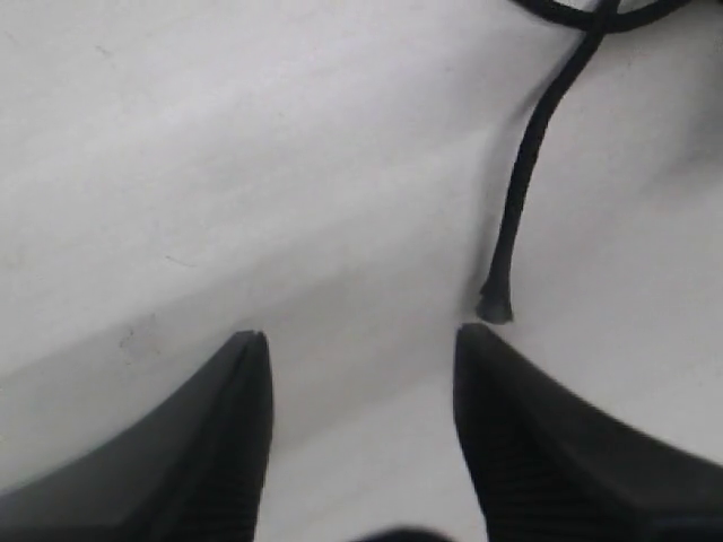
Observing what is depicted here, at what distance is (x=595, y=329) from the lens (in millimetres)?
246

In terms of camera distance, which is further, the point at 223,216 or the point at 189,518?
the point at 223,216

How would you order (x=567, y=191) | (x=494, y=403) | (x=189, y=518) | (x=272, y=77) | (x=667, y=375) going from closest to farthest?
(x=189, y=518)
(x=494, y=403)
(x=272, y=77)
(x=567, y=191)
(x=667, y=375)

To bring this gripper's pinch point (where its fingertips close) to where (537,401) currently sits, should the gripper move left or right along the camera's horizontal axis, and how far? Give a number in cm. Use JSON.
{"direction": "right", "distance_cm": 2.5}

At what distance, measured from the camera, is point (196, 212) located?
0.692 feet

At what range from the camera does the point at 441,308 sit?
0.763 ft

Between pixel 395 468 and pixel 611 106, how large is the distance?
177 mm

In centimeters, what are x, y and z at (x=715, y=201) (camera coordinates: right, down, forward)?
(15.5, -1.9, 24.5)

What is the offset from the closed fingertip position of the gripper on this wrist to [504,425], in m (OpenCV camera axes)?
(0.021, -0.004, -0.032)

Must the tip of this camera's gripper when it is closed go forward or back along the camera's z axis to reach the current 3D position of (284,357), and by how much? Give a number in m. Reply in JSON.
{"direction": "forward", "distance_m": 0.105}

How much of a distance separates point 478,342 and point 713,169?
19.6cm

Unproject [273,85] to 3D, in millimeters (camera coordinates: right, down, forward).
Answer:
(-32, -60, 208)

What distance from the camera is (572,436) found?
72 millimetres

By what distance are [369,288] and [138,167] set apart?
9.9 centimetres

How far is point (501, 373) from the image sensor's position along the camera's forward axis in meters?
0.093

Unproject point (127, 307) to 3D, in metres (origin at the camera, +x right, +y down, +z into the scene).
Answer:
(-0.088, 0.023, 0.212)

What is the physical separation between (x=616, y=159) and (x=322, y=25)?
132mm

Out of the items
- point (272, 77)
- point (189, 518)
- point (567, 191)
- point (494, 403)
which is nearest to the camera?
point (189, 518)

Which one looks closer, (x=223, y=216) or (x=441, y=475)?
(x=223, y=216)

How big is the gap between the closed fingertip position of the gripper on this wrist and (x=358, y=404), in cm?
11.9

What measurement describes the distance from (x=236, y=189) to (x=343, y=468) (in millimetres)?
125

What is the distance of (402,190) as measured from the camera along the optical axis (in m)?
0.222

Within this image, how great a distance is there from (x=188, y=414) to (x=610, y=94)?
0.214 metres

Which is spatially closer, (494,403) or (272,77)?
(494,403)

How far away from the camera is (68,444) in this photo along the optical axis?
0.709 feet

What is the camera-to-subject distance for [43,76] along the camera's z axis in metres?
0.196

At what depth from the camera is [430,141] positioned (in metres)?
0.221
